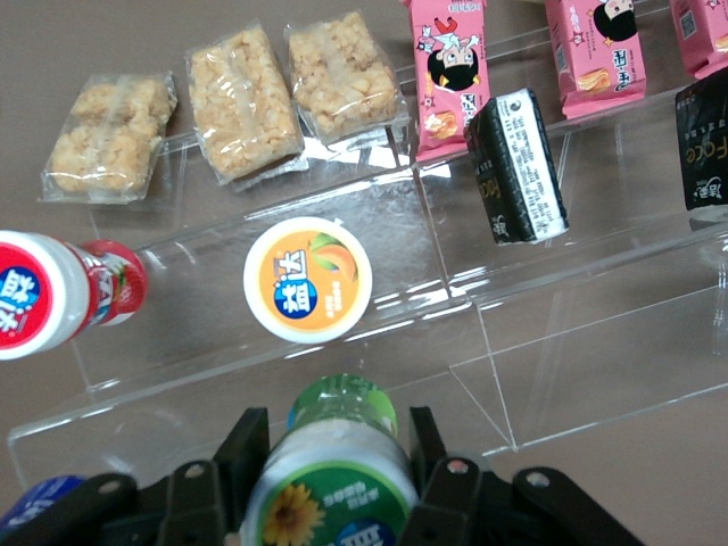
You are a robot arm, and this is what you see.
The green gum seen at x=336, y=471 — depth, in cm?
12.3
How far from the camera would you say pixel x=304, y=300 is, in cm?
18.5
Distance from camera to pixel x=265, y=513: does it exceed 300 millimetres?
No.
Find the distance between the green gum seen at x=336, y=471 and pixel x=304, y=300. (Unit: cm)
7.8
